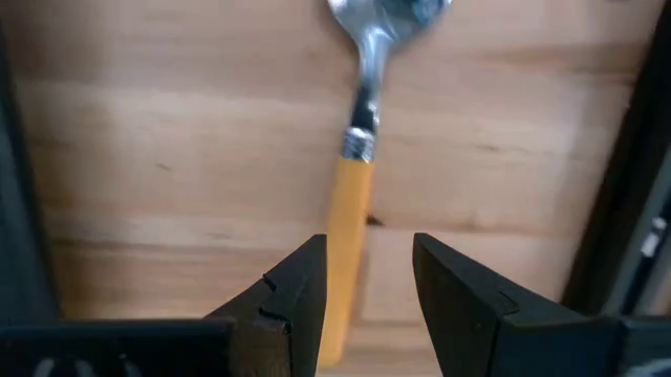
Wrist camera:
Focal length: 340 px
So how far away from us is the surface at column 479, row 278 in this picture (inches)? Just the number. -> 2.9
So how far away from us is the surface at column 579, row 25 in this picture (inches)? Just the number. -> 4.6
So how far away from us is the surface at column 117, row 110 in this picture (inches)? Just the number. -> 4.6
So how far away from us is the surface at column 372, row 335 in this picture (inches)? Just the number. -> 6.2
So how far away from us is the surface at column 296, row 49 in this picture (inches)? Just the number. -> 4.5
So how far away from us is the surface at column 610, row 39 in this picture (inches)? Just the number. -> 4.7
